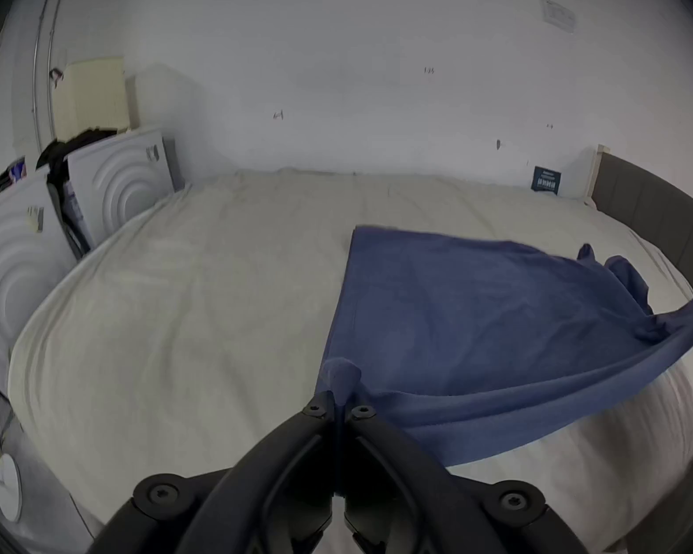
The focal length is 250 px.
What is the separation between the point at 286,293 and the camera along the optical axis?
1.131ft

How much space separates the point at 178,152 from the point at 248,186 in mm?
724

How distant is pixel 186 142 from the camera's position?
1030 millimetres

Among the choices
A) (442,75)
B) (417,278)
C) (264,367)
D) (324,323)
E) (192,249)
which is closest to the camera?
(264,367)

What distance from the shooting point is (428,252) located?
0.42 metres

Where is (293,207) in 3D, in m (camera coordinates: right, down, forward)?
(-0.134, -0.175, 0.609)

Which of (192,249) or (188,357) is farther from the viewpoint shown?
(192,249)

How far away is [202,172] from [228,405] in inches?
51.97

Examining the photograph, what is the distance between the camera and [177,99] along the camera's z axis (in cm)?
88.5

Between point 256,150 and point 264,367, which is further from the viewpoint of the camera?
point 256,150

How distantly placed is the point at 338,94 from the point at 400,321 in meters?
1.01

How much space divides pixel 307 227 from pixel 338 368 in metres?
0.41

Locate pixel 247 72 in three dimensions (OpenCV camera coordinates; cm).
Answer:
(-43.9, -92.0, 82.5)

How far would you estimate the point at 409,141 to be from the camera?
0.96m

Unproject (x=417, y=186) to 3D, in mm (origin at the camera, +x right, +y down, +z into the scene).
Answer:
(237, -304, 788)

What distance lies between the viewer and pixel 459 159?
3.193ft

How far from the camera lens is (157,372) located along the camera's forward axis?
0.23 m

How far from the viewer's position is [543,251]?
16.98 inches

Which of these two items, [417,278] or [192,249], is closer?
[417,278]

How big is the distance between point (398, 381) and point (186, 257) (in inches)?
17.13

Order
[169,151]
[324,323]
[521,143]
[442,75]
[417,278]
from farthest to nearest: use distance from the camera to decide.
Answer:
1. [169,151]
2. [521,143]
3. [442,75]
4. [417,278]
5. [324,323]

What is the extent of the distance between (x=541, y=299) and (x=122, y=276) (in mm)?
768

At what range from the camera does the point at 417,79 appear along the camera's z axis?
800 mm
